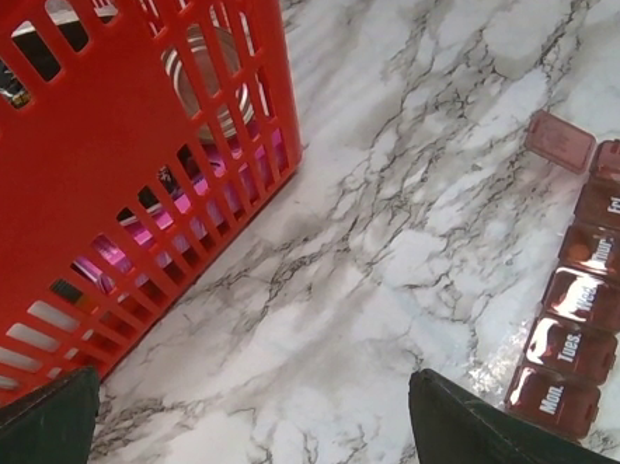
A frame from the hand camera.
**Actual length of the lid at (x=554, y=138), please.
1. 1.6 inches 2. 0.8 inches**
1

